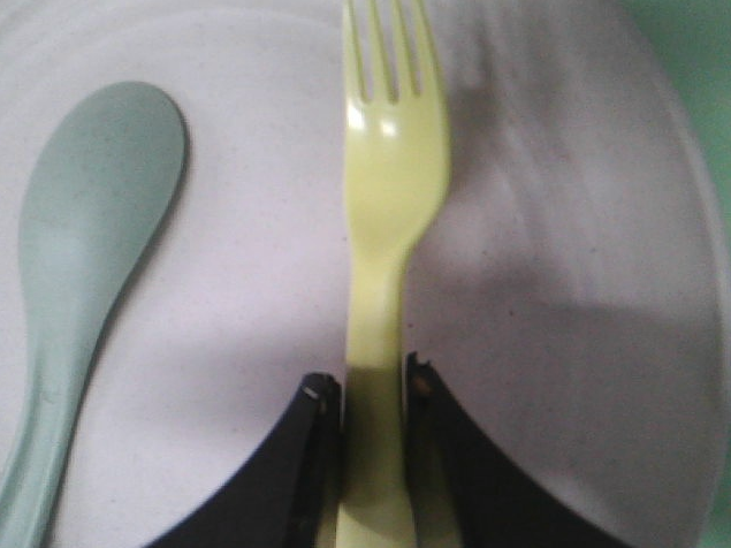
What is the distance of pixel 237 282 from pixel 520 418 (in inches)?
3.15

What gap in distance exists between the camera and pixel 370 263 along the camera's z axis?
116 mm

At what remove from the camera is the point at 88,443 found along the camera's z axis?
0.509 ft

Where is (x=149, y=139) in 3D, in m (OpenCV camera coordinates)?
(-0.054, -0.033, 0.140)

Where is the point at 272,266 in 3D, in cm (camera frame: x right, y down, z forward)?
(-2.4, -0.2, 14.8)

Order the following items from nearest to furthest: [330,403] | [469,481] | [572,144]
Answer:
[469,481] → [330,403] → [572,144]

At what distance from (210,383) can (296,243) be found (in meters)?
0.044

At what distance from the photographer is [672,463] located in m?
0.127

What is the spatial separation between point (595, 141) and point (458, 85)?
0.035 metres

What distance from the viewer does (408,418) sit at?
109 millimetres

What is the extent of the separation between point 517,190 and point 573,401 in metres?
0.053

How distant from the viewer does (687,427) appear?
125mm

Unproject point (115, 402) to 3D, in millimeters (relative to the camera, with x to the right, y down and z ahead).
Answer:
(-67, 34, 154)

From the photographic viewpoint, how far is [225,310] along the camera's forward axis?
0.491 ft

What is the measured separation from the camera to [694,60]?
0.450ft

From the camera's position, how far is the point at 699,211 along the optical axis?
11.3 cm

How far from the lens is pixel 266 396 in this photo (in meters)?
0.150

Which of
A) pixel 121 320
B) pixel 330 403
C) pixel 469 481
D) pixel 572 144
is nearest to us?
pixel 469 481

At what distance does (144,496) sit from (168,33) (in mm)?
122

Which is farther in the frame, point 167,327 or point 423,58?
point 167,327

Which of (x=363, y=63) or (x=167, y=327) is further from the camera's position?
(x=167, y=327)

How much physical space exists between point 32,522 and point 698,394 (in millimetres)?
168

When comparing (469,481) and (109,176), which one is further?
(109,176)
